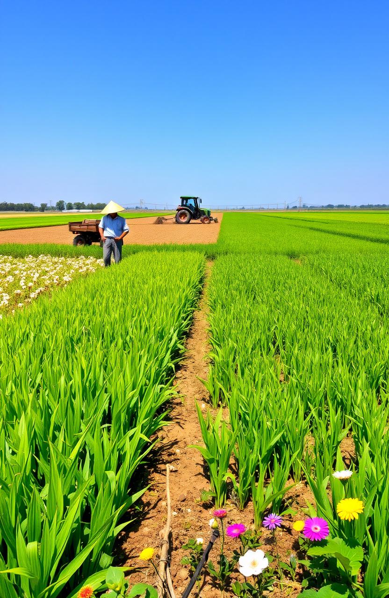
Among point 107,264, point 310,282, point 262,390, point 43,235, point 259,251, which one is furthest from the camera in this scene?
point 43,235

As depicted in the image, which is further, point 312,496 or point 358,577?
point 312,496

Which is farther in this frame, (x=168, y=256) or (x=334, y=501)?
(x=168, y=256)

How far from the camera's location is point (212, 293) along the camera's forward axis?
238 inches

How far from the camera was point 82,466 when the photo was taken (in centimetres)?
173

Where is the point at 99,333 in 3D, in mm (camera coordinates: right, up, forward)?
(-885, -326, 3461)

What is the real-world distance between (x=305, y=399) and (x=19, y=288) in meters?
7.24

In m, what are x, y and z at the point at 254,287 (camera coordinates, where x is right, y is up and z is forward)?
(1.02, 0.20, 6.30)

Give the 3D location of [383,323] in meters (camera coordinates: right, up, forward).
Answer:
(2.23, -0.28, 4.37)

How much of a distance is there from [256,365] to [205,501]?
44.4 inches

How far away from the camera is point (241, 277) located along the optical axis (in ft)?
23.1

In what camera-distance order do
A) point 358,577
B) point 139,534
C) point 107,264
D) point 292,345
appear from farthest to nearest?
point 107,264 > point 292,345 > point 139,534 > point 358,577

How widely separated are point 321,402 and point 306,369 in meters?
0.25

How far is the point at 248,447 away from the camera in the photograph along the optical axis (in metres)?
1.92

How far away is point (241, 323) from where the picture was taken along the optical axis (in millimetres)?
4070

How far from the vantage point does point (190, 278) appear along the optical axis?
671 centimetres

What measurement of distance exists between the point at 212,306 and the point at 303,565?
414 centimetres

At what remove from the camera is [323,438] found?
6.32 feet

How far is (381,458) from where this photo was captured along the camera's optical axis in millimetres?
1664

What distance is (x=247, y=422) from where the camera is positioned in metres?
2.15

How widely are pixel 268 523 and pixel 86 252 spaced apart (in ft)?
43.0

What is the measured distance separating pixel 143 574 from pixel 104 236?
723 cm

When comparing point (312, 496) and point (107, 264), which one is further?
point (107, 264)
